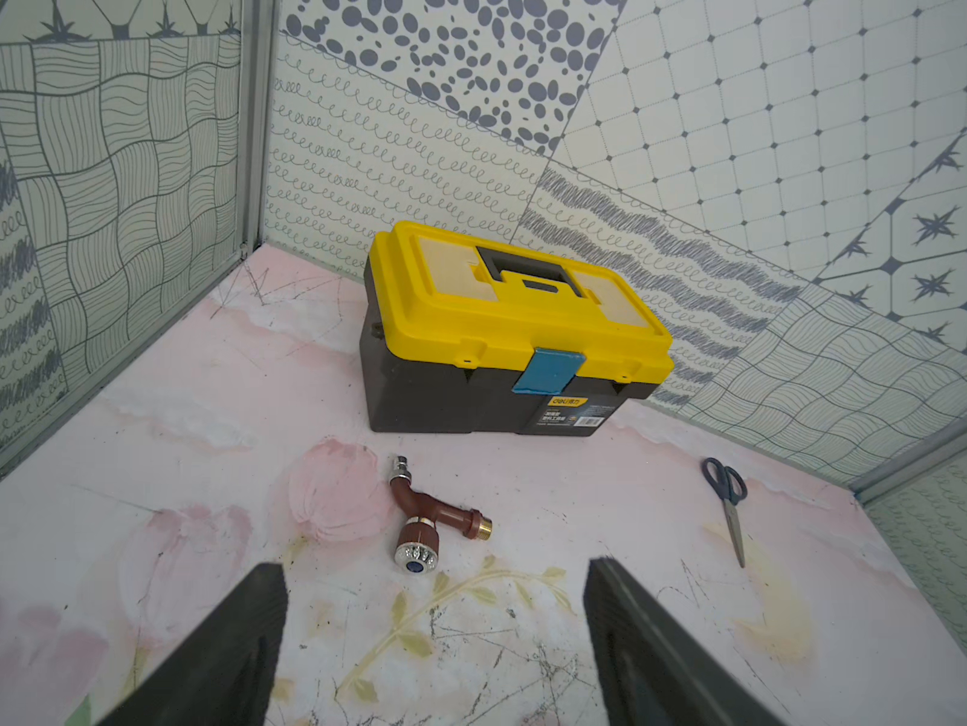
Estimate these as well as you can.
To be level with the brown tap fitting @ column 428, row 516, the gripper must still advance 22.6 centimetres.
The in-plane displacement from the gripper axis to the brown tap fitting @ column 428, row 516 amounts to 0.6 centimetres to the left and 22.5 centimetres down.
